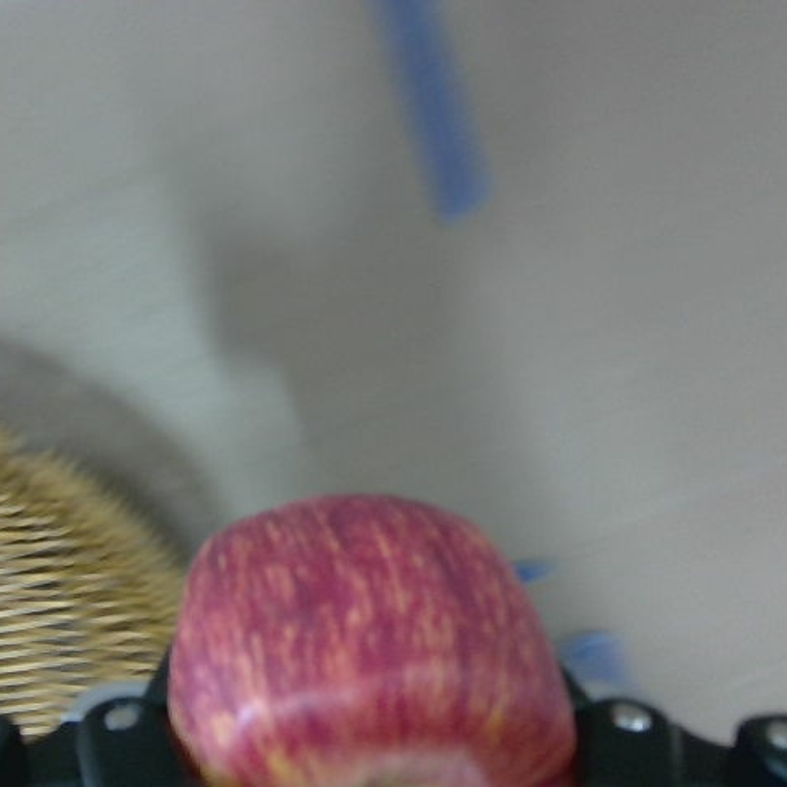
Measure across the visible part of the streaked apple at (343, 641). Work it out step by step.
Physical size ≈ 5.7 cm
Endpoints: (176, 641), (548, 641)
Size in the image = 548 - 176 = 372 px
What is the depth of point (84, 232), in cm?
22.4
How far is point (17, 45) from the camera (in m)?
0.210
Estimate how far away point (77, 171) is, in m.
0.220
